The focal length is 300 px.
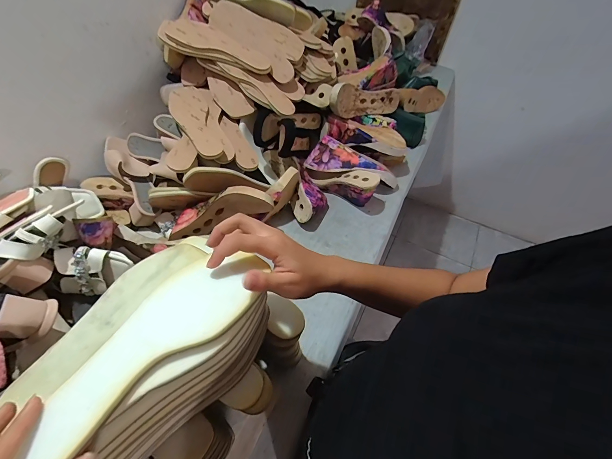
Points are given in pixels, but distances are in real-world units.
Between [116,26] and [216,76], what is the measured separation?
232 mm

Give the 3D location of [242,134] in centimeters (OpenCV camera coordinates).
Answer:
(-15.6, -23.5, 73.1)

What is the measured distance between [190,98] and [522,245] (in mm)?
1790

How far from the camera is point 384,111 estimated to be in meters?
0.836

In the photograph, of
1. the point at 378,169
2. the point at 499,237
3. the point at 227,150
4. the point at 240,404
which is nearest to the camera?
the point at 240,404

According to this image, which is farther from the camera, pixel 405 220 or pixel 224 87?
pixel 405 220

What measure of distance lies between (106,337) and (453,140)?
155.2 centimetres

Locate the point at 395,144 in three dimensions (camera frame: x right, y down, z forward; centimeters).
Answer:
(22.8, -21.8, 75.8)

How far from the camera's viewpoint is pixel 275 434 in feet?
1.526

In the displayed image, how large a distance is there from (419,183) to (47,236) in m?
1.475

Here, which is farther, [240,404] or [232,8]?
[232,8]

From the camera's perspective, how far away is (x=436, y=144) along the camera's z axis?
1.425m

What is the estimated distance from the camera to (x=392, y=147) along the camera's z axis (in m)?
0.756

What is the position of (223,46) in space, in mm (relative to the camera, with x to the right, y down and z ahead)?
(-194, -430, 695)

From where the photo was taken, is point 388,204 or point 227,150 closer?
point 227,150

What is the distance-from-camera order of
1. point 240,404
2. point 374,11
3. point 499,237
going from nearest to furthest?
1. point 240,404
2. point 374,11
3. point 499,237

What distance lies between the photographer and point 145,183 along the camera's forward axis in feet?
2.396

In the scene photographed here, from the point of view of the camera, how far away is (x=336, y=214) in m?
0.754

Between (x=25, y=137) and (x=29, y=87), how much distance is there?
3.94 inches

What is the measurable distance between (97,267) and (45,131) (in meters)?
0.356

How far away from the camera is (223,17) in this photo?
2.390 ft

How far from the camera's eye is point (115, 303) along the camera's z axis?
342 millimetres

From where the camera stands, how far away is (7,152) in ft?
1.885
